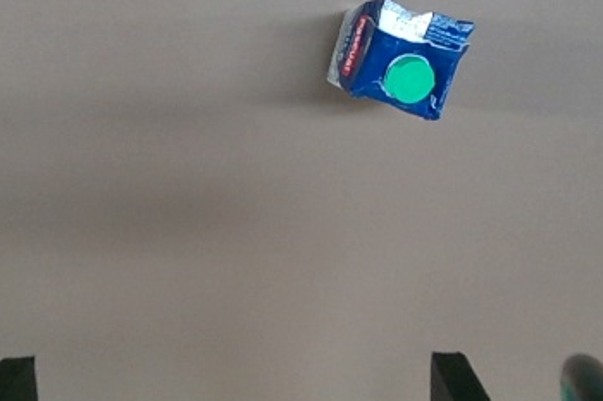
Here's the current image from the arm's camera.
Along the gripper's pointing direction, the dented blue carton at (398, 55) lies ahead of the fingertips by 11.1in.
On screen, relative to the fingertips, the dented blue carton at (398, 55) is higher.
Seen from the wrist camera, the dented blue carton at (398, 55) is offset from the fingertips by 3.6in to the right.
